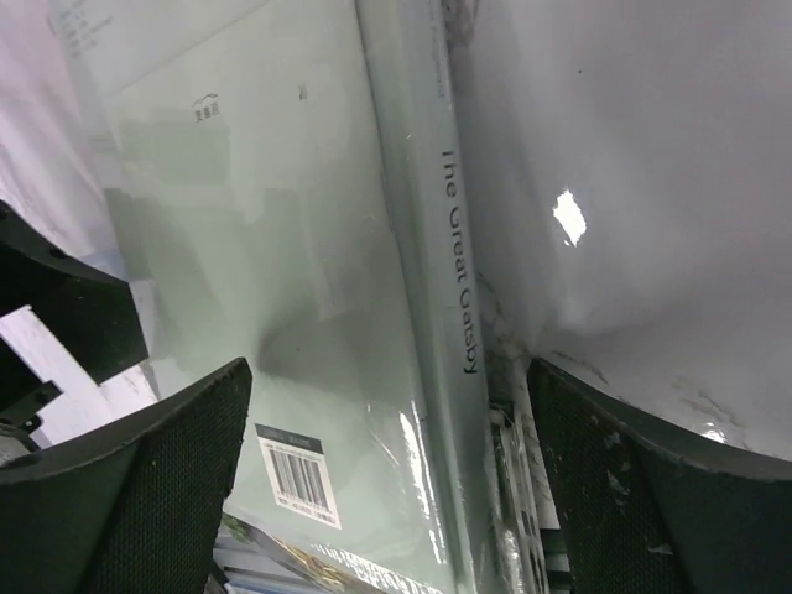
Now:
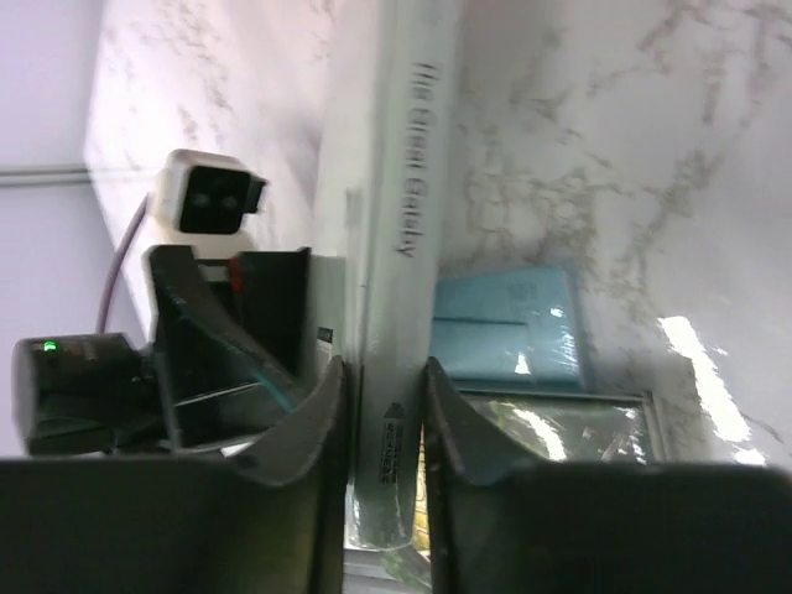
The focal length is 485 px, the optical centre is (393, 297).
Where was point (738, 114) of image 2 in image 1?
out of view
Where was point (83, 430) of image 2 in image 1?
out of view
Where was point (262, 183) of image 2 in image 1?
out of view
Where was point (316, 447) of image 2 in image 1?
on the gripper
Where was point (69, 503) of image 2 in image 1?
on the gripper
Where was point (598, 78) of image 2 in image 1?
out of view
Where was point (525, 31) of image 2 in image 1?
out of view
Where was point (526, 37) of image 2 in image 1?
out of view
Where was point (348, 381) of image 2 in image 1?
on the gripper
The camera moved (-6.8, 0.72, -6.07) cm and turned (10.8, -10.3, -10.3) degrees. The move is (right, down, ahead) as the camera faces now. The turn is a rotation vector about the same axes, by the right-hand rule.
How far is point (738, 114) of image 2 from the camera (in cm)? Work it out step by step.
Match in image 1: out of view, so can't triangulate
Estimated depth: about 16.7 cm
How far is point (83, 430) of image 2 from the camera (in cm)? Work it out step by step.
Match in image 1: out of view, so can't triangulate
Estimated depth: about 27.5 cm
